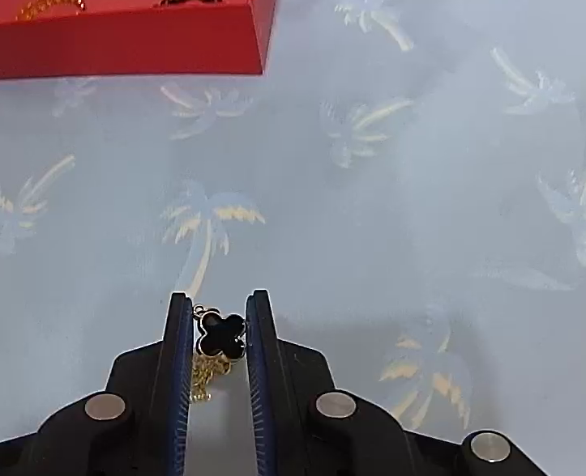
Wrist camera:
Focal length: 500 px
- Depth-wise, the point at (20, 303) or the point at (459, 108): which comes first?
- The point at (20, 303)
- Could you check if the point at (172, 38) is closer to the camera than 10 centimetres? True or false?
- False
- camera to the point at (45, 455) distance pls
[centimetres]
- ~6.5 centimetres
